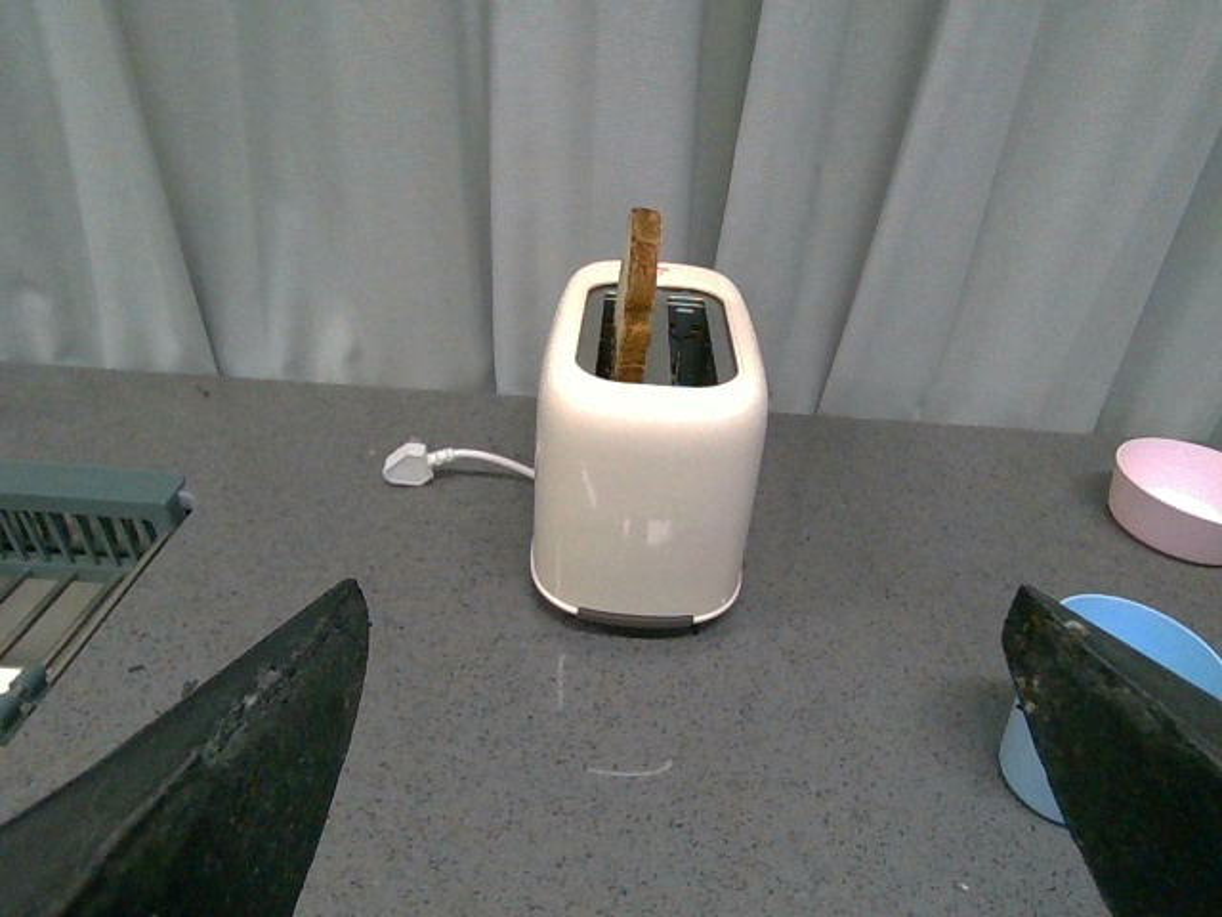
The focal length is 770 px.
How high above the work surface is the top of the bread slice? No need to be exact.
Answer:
about 0.24m
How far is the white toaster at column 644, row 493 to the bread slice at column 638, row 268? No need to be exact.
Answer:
about 0.12m
